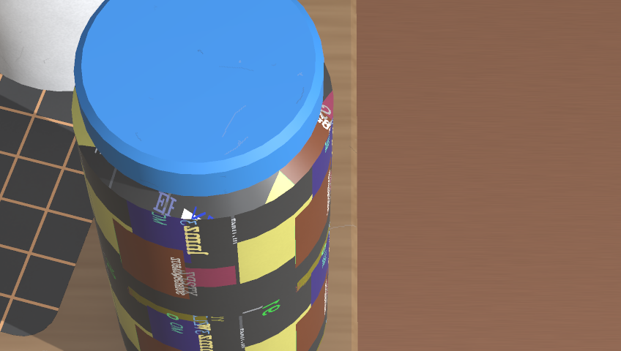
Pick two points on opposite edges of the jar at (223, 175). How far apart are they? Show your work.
True size ~ 6.2 cm
Edges: (84, 175), (330, 175)
Apparent size = 330 - 84 = 246 px
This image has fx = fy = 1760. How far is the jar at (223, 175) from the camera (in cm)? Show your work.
Depth = focal length * true size / apparent size = 1760 * 6.2 / 246 = 44.4 cm
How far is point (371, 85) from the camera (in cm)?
147.3
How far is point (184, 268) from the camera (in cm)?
44.5
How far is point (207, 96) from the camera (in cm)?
41.2
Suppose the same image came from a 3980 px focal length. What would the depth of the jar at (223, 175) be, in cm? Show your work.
Depth = focal length * true size / apparent size = 3980 * 6.2 / 246 = 100.3 cm
